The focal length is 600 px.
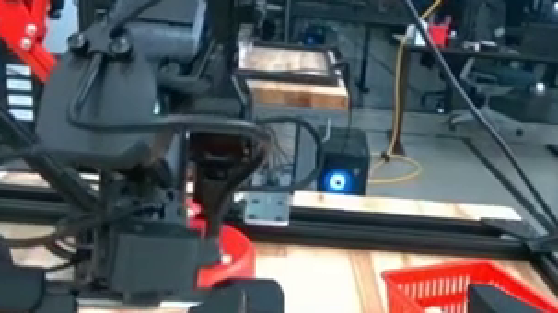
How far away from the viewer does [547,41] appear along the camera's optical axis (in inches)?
164.33

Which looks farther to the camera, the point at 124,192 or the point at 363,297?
the point at 363,297

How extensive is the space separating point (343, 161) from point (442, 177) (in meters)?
1.466

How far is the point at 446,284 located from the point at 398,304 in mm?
58

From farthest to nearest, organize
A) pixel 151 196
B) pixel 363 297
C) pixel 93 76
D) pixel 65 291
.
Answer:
1. pixel 363 297
2. pixel 151 196
3. pixel 65 291
4. pixel 93 76

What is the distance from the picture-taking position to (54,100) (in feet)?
1.047

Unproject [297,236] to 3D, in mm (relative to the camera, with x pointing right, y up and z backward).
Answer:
(21, -91, -675)

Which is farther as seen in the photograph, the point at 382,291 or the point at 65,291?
the point at 382,291

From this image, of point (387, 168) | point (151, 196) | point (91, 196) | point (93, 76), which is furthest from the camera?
point (387, 168)

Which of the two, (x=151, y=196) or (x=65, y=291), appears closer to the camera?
(x=65, y=291)

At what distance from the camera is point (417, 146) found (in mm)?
4255

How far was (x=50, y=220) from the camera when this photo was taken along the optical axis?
26.87 inches

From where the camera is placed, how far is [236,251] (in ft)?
1.924

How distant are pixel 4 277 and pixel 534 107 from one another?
4779mm

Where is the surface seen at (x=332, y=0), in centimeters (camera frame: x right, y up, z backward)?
(37.4, 106.0, -424.6)

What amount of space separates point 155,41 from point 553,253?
1.625ft

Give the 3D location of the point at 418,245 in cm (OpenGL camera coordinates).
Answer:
(16.0, -10.2, -67.3)

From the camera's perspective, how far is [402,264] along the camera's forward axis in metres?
0.640

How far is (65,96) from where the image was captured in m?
0.320

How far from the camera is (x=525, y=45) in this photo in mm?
4160

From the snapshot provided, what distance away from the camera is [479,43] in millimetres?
4146

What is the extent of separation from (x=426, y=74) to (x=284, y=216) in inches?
173.68

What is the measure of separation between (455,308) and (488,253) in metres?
0.179
